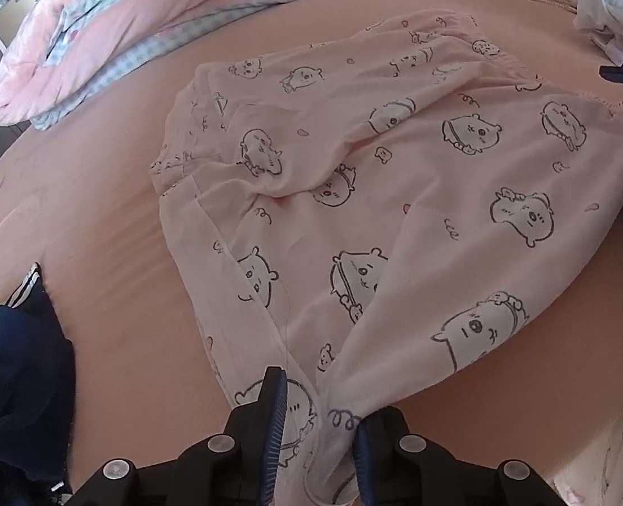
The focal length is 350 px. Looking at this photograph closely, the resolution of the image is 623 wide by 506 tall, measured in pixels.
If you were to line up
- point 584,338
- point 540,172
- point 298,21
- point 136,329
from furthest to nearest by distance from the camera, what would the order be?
point 298,21 > point 136,329 > point 540,172 > point 584,338

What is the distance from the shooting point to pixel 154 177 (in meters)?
0.278

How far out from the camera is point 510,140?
0.630 ft

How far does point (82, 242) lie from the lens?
29.7 cm

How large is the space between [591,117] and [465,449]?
239mm

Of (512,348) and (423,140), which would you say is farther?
(423,140)

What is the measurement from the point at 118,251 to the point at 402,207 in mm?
229

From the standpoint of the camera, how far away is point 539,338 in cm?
13.3

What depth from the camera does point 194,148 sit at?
281 millimetres

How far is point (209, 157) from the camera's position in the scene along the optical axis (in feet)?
0.855

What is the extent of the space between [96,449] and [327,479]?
0.539 feet

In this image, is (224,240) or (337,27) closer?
(224,240)

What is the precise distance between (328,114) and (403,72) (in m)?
0.078

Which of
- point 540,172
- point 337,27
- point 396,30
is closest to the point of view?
point 540,172

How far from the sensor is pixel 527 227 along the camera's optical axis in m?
0.147

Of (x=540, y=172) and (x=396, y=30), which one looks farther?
(x=396, y=30)

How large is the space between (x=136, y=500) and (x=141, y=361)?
0.149 meters

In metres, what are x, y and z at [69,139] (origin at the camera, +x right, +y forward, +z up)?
(-0.489, 0.556, 0.246)

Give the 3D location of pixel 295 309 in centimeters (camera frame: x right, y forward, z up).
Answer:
(-0.7, 16.5, -2.7)

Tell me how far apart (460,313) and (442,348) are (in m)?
0.022

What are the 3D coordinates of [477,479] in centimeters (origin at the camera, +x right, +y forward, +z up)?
(4.0, 6.2, -5.3)

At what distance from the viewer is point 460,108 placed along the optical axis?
0.220 m

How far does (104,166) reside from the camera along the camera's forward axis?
1.273ft
